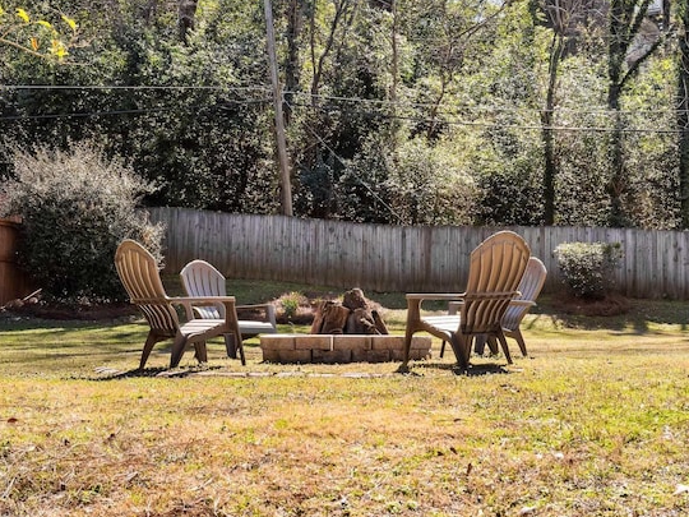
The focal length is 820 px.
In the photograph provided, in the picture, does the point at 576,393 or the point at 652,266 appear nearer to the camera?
the point at 576,393

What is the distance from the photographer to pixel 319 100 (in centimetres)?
2074

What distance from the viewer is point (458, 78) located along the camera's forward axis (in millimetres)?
22141

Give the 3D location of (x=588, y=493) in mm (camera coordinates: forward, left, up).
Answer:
(2807, -842, -809)

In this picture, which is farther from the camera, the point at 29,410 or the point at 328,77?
the point at 328,77

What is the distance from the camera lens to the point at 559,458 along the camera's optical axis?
3075 mm

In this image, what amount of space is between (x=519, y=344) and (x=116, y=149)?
44.9ft

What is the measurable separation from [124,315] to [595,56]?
590 inches

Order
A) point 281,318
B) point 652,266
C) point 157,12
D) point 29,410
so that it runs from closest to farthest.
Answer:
point 29,410 → point 281,318 → point 652,266 → point 157,12

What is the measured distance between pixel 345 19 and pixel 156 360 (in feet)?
52.1

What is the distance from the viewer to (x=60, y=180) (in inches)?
552

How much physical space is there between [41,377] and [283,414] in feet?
9.48

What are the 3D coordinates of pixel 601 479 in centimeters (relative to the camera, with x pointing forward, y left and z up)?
(290, -92, -79)

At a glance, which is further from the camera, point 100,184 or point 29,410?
point 100,184

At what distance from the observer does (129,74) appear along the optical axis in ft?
61.1

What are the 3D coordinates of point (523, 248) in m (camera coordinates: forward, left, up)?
(5.54, -1.22, 0.07)

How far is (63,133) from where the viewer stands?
737 inches

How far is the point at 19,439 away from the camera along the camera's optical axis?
3404 mm

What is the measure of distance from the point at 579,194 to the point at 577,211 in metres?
0.42

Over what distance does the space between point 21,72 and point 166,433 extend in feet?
56.0

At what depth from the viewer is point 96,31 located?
19.2m

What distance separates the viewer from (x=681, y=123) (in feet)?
65.5

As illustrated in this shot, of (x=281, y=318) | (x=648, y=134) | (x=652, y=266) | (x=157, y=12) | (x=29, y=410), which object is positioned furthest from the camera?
(x=157, y=12)
